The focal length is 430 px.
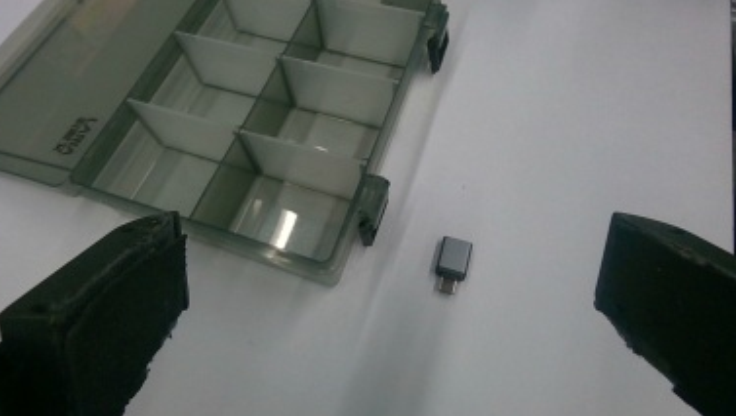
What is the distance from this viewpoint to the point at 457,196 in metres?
0.228

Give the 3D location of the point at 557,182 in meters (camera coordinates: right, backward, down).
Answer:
(0.101, -0.229, -0.014)

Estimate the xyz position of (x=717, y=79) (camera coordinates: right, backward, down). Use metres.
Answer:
(0.207, -0.255, -0.076)

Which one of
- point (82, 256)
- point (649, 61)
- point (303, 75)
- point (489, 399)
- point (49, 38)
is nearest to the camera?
point (82, 256)

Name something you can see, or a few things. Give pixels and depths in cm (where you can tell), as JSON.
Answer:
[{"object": "smoky clear organizer box", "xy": [262, 129]}, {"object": "small grey USB adapter", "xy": [451, 258], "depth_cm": 20.5}]

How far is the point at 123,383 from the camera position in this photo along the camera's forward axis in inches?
2.59

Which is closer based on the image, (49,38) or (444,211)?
(444,211)

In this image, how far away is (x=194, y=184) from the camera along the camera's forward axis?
9.19 inches

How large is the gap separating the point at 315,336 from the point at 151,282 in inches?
5.39

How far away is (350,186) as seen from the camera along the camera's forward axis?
0.688 ft

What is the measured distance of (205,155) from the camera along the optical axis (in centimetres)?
23.5

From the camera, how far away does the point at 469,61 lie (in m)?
0.267

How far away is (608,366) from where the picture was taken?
0.627 ft

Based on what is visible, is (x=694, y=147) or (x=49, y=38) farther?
(x=49, y=38)

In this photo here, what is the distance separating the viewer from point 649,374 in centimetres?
19.0

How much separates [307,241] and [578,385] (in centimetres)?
14.0

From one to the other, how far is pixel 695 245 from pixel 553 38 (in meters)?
0.236

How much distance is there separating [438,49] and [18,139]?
0.837 feet
